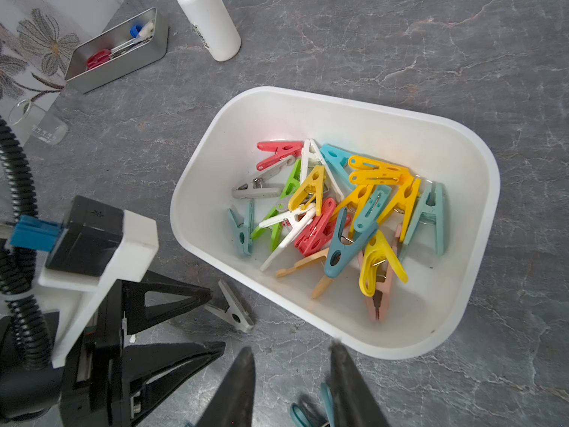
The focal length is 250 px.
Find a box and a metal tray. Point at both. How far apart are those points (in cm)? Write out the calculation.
Box: pixel (370, 125), depth ~ 21.9 cm
Metal tray: pixel (128, 62), depth ~ 44.7 cm
Difference across the image ~ 39.5 cm
Depth difference = 44.7 - 21.9 = 22.8 cm
Straight-line distance = sqrt(difference across the image**2 + depth difference**2) = sqrt(39.5**2 + 22.8**2) = 45.6 cm
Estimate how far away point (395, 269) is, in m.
0.18
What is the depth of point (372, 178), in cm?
23.2
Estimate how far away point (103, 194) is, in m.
0.38
